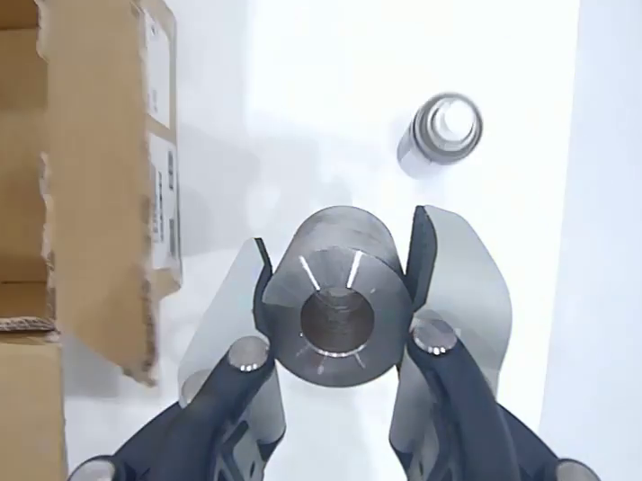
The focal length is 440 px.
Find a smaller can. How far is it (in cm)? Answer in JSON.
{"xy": [441, 132], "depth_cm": 26.8}
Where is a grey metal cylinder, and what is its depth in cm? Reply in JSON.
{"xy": [336, 324], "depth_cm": 10.9}
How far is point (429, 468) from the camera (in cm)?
8.1
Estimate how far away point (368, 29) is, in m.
0.370
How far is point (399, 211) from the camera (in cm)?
37.4
